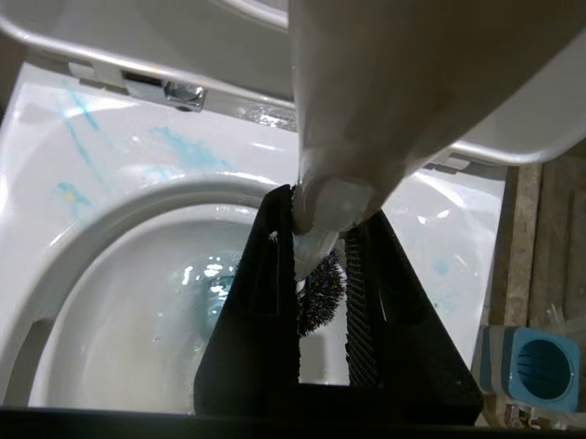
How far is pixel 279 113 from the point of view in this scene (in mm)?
299

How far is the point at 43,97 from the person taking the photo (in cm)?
29.3

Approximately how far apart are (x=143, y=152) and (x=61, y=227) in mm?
82

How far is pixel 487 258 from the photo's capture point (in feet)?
1.057

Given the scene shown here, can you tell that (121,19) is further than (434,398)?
Yes

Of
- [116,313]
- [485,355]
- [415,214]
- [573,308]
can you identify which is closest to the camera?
[415,214]

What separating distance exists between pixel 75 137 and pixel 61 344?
0.176m

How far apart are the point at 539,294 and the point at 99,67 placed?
29.52 inches

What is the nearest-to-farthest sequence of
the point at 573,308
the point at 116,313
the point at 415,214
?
the point at 415,214
the point at 116,313
the point at 573,308

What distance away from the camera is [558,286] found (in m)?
0.729

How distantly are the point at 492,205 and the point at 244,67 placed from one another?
0.745ft

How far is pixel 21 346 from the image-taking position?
277mm

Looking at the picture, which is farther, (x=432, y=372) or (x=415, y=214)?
(x=415, y=214)

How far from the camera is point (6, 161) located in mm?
282

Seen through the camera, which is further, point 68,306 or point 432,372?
point 68,306

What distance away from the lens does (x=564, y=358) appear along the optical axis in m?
0.561

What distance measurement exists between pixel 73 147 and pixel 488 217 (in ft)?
1.090

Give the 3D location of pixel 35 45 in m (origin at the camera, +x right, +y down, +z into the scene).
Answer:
(-0.180, -0.121, 0.265)

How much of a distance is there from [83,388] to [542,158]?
1.408 ft

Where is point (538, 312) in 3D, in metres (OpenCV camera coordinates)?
(0.417, 0.159, 0.684)

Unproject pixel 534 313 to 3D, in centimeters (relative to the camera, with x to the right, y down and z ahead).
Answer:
(41.4, 16.1, 69.0)

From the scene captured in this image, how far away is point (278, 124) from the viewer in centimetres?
31.2

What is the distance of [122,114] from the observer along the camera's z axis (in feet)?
0.985
